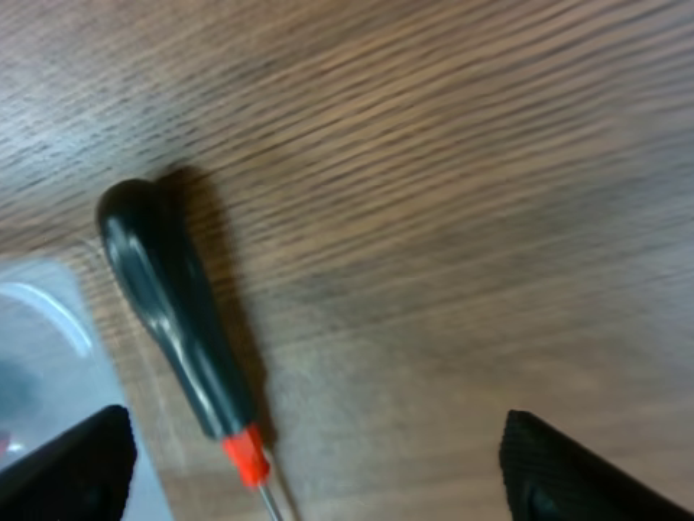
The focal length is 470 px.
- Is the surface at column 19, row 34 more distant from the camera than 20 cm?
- no
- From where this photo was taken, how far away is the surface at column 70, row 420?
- About 16.1 cm from the camera.
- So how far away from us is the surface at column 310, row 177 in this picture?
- Its depth is about 12.3 cm.
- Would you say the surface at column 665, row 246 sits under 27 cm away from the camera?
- yes
